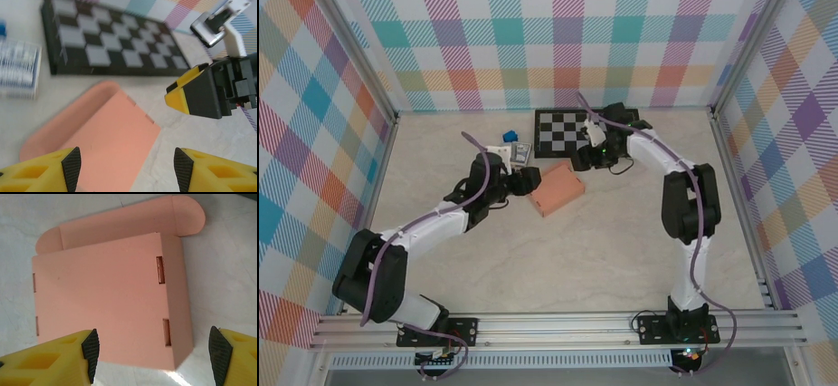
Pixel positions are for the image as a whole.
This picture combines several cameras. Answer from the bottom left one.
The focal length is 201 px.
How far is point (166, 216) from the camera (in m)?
0.187
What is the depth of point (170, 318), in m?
0.143
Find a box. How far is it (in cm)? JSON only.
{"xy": [104, 300], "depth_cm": 16.6}
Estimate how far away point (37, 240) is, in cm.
27.2
